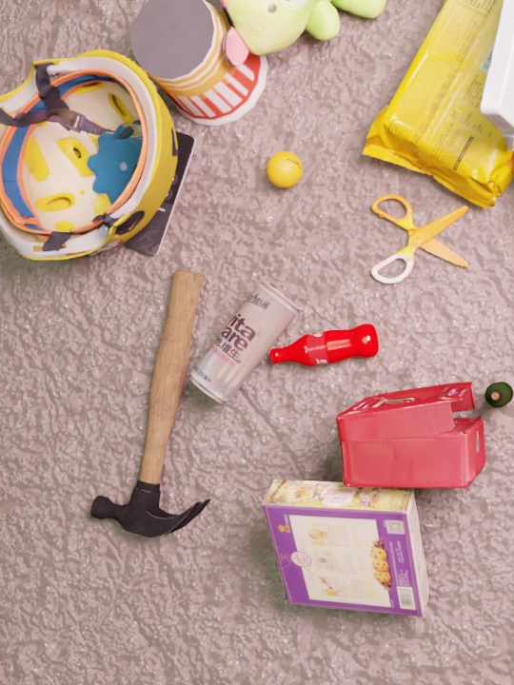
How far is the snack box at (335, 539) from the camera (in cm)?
87.4
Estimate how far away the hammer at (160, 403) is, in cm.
100.2
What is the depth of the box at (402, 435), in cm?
86.5
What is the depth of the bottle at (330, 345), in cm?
95.3
